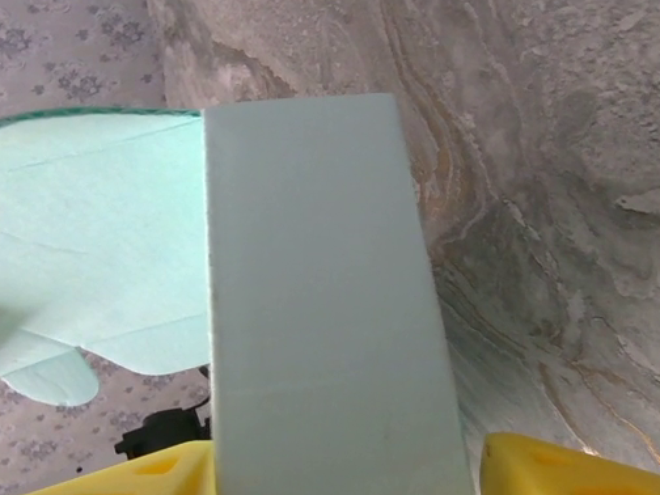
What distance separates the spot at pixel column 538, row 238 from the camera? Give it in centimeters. 14.6 centimeters
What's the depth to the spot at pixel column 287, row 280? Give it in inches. 3.4 inches
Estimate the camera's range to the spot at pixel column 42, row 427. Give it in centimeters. 74.8 centimeters
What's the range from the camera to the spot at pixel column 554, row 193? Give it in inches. 5.4 inches
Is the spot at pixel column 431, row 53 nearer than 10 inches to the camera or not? Yes
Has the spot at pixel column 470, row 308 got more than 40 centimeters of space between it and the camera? No
